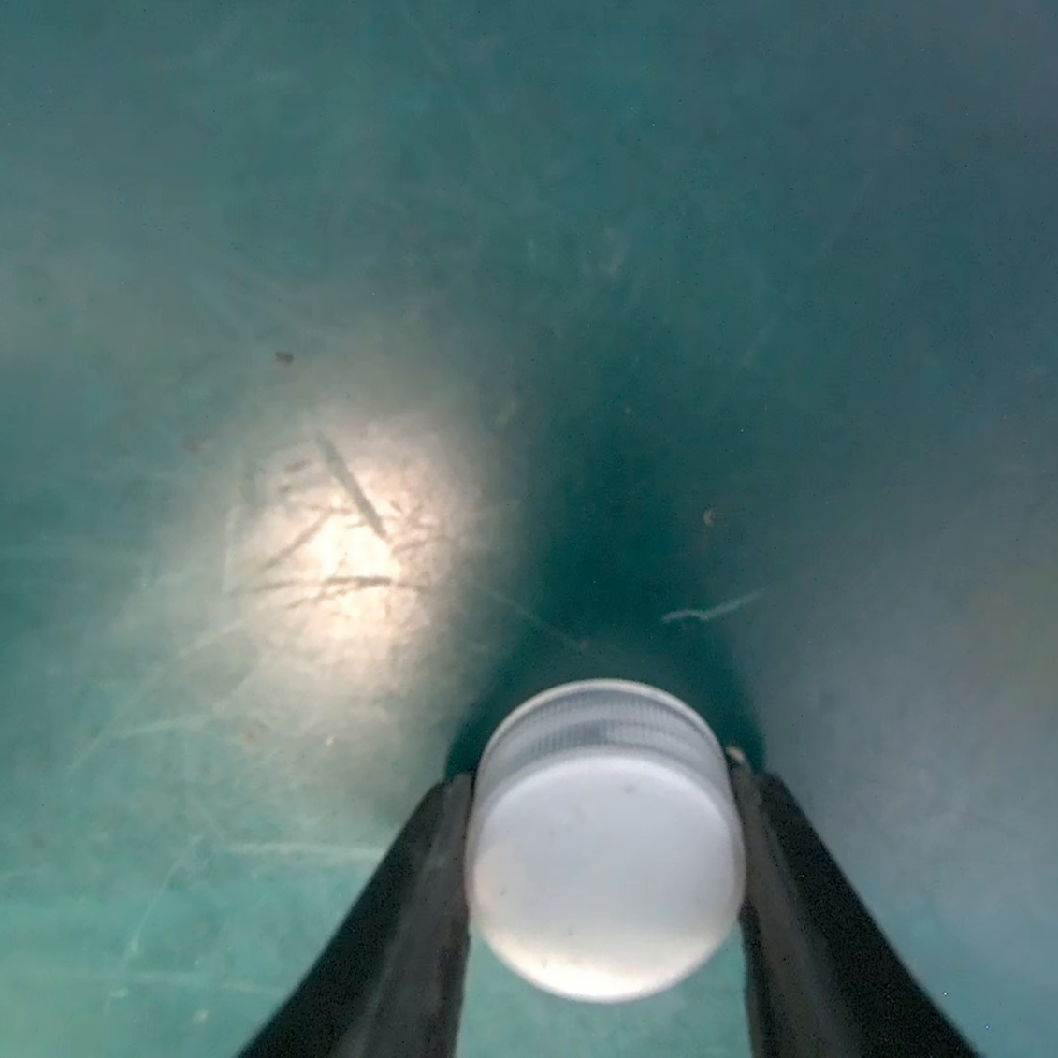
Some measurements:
The estimated width of the white cap at pixel (602, 821) is 1.4 inches.
The distance from the camera to the white cap at pixel (602, 821) is 3.2 inches.
